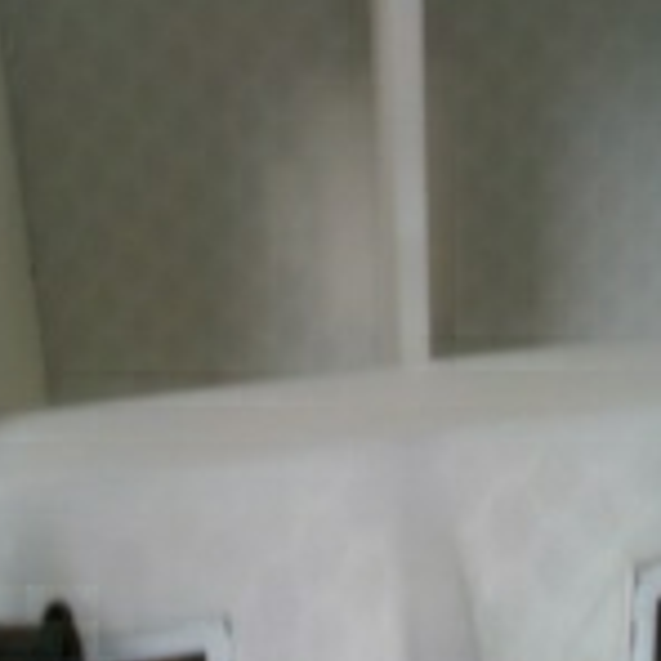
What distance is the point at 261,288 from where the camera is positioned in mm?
133

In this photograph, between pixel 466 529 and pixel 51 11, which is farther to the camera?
pixel 51 11

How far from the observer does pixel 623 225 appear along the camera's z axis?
0.13 metres

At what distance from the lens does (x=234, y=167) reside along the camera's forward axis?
0.419 ft

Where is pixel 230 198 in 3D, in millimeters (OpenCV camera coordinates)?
(-18, -13, 129)

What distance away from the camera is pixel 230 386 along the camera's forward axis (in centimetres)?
13.7

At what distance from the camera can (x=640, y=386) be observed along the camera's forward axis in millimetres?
84

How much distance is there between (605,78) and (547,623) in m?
0.07

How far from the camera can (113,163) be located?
0.418 feet

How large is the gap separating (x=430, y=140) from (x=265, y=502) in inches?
2.69

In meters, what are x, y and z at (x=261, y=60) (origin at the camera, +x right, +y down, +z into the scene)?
(-0.012, -0.027, 0.124)

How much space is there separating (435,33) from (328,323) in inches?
1.43

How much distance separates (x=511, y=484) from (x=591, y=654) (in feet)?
0.06

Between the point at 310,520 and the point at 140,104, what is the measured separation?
71 millimetres

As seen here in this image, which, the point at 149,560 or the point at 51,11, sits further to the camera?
the point at 51,11

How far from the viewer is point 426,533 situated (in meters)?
0.08

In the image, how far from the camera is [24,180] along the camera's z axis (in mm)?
127

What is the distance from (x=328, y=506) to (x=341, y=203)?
6.4 cm

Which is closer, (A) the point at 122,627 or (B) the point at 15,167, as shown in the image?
(A) the point at 122,627

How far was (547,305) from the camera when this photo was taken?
0.442 feet

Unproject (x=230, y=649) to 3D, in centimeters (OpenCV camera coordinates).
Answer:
(-1.0, 1.8, 7.3)
